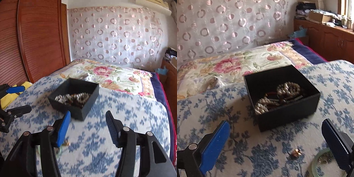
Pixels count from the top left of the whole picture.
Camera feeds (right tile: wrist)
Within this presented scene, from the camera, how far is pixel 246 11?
5.581ft

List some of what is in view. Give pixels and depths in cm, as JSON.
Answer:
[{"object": "black box", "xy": [288, 109], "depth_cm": 20.6}]

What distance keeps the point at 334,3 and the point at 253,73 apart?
2117 mm

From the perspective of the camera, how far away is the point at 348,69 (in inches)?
14.79

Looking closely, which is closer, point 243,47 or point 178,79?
point 178,79

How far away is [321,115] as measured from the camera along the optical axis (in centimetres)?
24.1

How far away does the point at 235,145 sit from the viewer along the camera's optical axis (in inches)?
8.22

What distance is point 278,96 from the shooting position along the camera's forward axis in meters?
0.27

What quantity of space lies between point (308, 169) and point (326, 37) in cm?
173.7

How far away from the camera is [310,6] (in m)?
1.70

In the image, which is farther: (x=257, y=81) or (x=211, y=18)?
(x=211, y=18)

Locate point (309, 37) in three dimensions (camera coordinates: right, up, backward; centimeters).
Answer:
(71.1, 84.9, -179.3)

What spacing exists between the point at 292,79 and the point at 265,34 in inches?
76.66

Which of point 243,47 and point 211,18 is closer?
point 211,18

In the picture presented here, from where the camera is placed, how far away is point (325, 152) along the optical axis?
6.92 inches

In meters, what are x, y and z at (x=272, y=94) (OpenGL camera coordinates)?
(0.016, -0.015, -0.304)

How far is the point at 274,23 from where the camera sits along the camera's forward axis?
6.359 feet

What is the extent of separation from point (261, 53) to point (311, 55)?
0.53 metres
